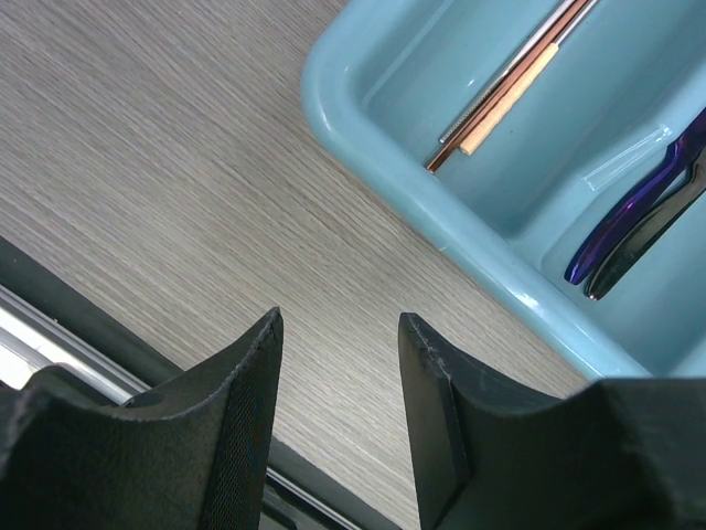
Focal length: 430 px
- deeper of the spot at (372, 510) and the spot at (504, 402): The spot at (372, 510).
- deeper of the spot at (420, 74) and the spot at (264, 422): The spot at (420, 74).
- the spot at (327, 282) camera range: 27.1 centimetres.
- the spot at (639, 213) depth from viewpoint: 26.6 centimetres.
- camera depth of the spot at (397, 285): 27.4 centimetres.
